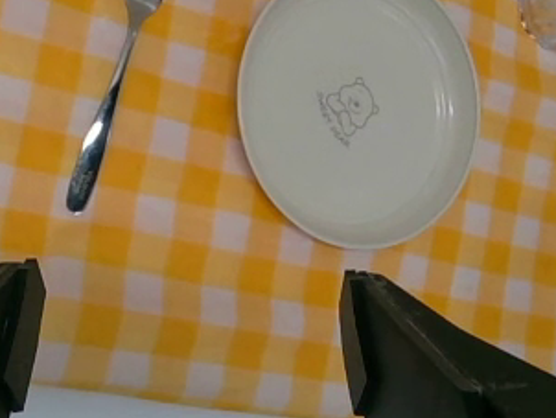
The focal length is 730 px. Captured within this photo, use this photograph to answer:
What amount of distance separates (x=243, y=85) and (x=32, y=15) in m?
0.139

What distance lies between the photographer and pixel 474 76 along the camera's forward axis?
547 millimetres

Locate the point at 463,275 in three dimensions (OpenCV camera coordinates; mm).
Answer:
(141, 51, 571)

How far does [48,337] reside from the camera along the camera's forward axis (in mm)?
407

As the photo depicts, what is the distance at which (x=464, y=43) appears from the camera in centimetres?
54.2

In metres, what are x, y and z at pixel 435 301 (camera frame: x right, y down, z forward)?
(0.118, 0.069, 0.559)

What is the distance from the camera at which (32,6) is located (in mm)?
413

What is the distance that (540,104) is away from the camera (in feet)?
1.979

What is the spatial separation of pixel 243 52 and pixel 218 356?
195 millimetres

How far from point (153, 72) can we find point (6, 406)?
1.125 feet

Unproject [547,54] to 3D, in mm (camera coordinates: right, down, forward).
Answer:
(220, -127, 612)

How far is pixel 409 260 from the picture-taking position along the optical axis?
547 millimetres

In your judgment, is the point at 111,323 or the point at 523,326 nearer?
the point at 111,323

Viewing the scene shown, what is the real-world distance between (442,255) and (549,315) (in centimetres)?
11.7

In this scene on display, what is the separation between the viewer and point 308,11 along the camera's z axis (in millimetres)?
499

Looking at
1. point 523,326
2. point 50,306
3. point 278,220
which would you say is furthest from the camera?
point 523,326

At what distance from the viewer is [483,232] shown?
1.905ft

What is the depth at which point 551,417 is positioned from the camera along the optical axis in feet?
0.252

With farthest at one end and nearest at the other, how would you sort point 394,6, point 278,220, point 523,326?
point 523,326 > point 394,6 > point 278,220

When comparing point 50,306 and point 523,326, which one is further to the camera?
point 523,326

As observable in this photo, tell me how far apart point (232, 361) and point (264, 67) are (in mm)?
195

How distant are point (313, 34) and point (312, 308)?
189 mm

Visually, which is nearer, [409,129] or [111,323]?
[111,323]
